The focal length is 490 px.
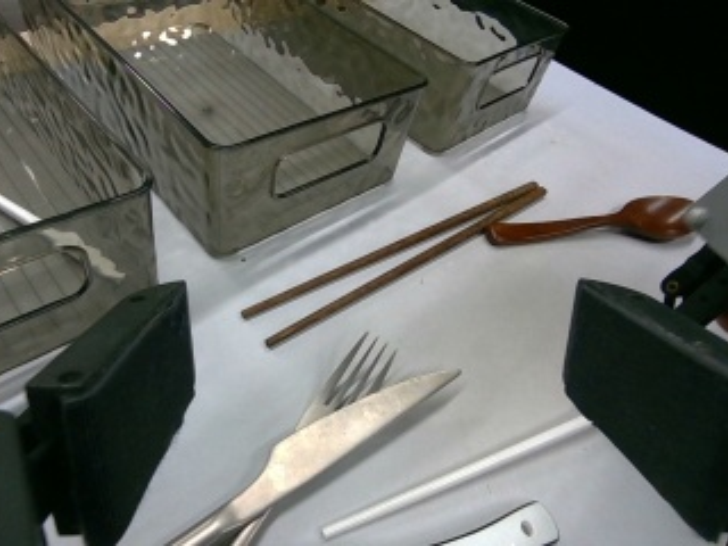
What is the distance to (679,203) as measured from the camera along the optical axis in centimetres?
37.6

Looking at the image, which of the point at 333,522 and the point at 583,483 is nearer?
the point at 333,522

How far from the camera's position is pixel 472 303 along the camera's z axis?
295 millimetres

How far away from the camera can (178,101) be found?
1.178 feet

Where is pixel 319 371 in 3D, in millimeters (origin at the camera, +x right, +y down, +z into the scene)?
(-22, 49, 243)

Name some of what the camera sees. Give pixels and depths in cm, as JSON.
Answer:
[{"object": "knife", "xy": [337, 444], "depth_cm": 21.1}]

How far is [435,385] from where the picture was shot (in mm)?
237

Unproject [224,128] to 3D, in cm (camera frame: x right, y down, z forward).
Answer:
(-10.1, -10.4, 34.9)

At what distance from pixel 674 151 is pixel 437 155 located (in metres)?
0.256

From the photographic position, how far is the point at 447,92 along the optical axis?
352mm

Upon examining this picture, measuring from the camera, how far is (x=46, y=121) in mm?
272

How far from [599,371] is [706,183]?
461 mm

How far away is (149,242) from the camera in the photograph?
0.698 ft

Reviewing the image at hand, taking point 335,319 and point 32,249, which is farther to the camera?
point 335,319

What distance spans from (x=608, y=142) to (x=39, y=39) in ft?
1.554

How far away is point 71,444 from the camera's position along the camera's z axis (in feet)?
0.198

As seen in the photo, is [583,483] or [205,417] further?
[583,483]

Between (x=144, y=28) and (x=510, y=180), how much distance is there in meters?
0.330
